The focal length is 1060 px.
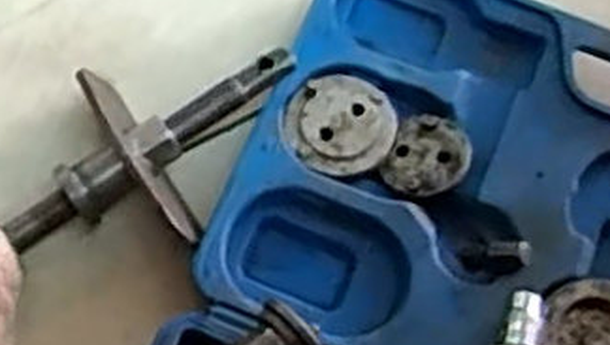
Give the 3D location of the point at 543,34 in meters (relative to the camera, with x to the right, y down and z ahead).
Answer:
(0.111, -0.065, 0.520)

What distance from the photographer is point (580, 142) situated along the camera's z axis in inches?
19.57

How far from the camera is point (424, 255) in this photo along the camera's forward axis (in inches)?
18.60

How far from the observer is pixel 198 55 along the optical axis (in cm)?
52.2

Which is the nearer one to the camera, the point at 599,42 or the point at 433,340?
the point at 433,340

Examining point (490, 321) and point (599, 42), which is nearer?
point (490, 321)

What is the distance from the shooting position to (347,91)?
49.9 cm

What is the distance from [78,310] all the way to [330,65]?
0.163m

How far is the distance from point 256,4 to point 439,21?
3.53 inches

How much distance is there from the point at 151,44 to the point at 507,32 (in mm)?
171

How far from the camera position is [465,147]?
492 millimetres

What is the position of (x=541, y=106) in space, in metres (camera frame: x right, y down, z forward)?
(0.107, -0.030, 0.505)

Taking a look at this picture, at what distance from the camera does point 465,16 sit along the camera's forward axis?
52.6 cm

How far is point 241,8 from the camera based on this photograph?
53.6 centimetres

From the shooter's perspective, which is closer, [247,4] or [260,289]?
[260,289]

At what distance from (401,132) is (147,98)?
0.400 ft

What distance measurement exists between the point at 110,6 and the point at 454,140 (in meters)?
0.182

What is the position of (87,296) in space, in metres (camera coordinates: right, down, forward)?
(-0.096, 0.055, 0.461)

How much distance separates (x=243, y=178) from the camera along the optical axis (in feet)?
1.549

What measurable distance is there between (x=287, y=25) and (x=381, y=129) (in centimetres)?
8.0

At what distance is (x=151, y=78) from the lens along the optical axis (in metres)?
0.512
